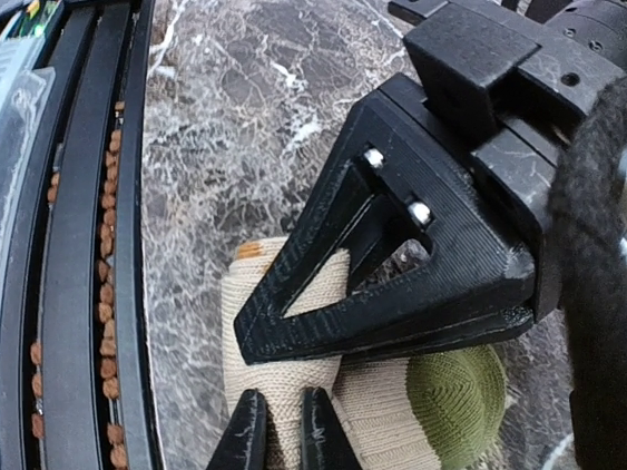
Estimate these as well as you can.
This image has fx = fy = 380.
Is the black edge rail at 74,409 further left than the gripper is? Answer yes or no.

yes

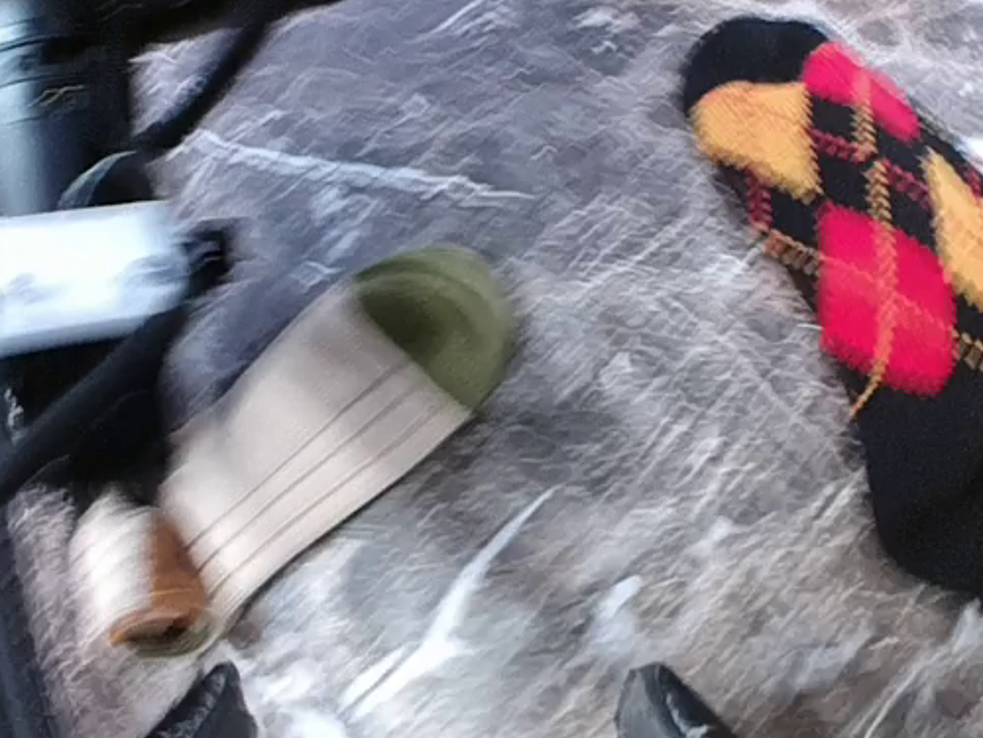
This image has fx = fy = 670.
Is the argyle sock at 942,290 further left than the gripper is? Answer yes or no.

no

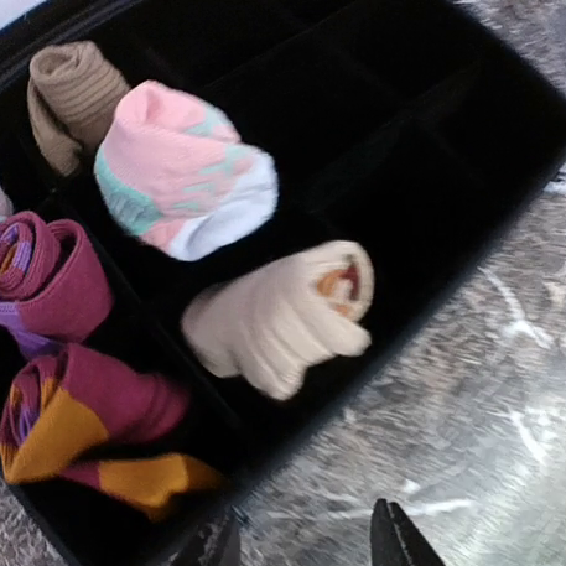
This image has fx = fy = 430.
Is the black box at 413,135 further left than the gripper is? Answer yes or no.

no

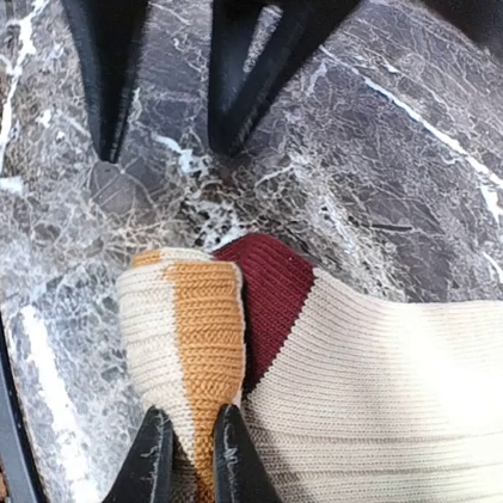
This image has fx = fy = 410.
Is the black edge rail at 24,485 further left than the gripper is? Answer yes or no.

yes

